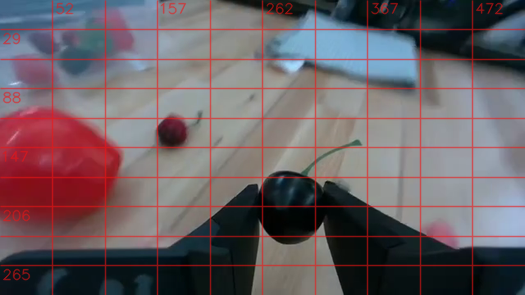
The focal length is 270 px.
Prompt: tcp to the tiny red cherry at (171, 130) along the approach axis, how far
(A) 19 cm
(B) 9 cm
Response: (B) 9 cm

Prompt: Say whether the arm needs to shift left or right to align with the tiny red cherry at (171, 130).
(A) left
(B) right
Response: (A) left

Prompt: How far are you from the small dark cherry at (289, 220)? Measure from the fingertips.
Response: 2 cm

